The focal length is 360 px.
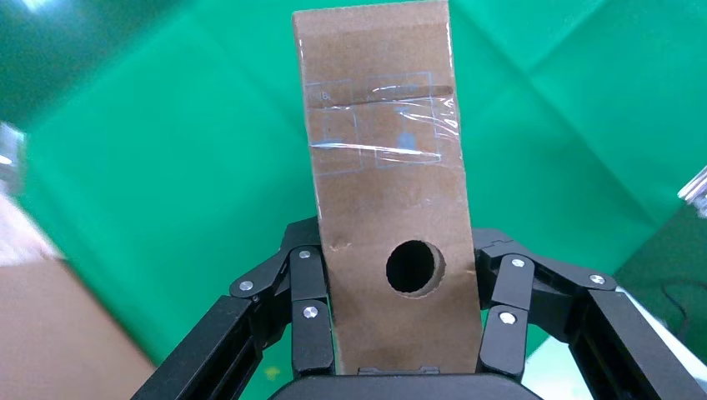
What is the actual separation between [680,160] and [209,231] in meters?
0.618

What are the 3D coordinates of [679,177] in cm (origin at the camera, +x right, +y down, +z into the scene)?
(44.3, -3.7, 48.9)

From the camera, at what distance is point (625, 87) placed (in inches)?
18.80

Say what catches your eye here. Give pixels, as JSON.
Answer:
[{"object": "box", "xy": [383, 166]}]

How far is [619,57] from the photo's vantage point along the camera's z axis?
1.561 ft

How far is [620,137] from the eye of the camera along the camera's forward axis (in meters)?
0.476

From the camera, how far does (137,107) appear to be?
0.396 meters

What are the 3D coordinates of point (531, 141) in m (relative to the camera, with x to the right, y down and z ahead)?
(0.224, -0.080, 0.458)

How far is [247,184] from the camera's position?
0.410m

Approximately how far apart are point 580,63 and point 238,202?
0.467m

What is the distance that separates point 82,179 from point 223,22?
232 mm

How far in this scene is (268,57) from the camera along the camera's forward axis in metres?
0.414

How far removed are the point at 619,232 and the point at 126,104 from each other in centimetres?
62.5

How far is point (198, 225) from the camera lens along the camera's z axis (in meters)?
0.402

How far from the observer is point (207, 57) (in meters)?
0.406
